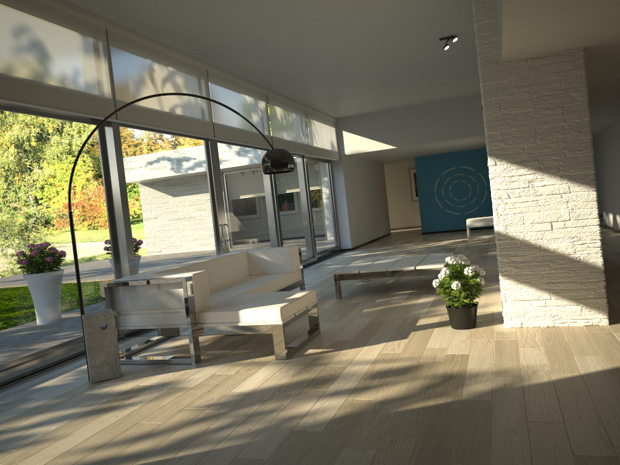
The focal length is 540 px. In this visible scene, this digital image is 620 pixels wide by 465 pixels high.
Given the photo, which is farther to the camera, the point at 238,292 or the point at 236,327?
the point at 238,292

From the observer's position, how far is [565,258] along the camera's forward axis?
3.85m

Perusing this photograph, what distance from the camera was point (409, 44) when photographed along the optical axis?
23.1 feet

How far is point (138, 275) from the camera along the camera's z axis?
438 centimetres

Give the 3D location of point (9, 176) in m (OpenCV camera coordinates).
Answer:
(-2.32, -0.38, 4.15)

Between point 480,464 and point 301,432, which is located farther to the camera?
point 301,432

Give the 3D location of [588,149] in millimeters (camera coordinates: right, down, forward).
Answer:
(1947, -533, 3749)

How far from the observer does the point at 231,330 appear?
3912 millimetres

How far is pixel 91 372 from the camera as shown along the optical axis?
146 inches

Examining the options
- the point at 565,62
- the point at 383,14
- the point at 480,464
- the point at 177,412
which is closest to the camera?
the point at 480,464

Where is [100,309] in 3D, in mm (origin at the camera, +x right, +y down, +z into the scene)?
(-1929, 768, 4936)

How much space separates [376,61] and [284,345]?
5.19 m

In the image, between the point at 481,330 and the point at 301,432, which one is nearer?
the point at 301,432

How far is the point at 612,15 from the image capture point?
307cm

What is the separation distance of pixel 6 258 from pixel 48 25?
1.96 m

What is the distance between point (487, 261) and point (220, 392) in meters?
5.69

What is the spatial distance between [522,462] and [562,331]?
1983mm

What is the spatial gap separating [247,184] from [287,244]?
5.89 feet

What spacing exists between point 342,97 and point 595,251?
6833 millimetres

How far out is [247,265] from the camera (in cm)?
602

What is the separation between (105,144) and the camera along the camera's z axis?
517 centimetres

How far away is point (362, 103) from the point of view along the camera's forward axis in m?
10.8

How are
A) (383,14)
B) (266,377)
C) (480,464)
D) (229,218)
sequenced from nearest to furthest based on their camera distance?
(480,464) < (266,377) < (383,14) < (229,218)
